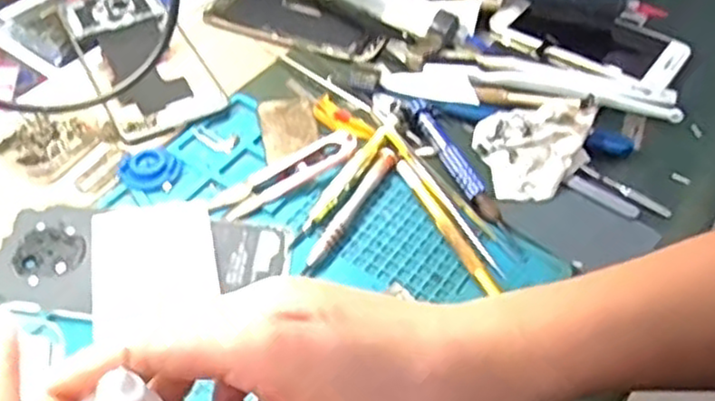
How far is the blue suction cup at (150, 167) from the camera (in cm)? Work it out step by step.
Edges: (118, 169), (182, 169)
Physical size ≈ 4.0 cm
Size in pixels = 182 - 118 = 64 px
Focal length ≈ 720 px
Depth = focal length * physical size / size in pixels = 720 * 4.0 / 64 = 45.0 cm
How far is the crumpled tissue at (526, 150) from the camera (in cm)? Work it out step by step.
Edges: (472, 133), (590, 133)
Physical size ≈ 7.5 cm
Size in pixels = 590 - 472 = 118 px
Depth = focal length * physical size / size in pixels = 720 * 7.5 / 118 = 45.8 cm
